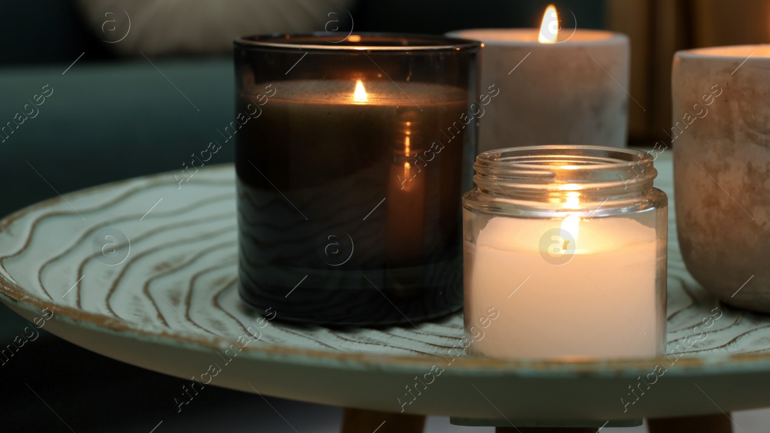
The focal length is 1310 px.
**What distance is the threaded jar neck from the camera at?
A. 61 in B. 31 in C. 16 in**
C.

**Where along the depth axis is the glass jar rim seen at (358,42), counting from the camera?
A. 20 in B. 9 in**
A.

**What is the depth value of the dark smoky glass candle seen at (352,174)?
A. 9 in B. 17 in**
B.

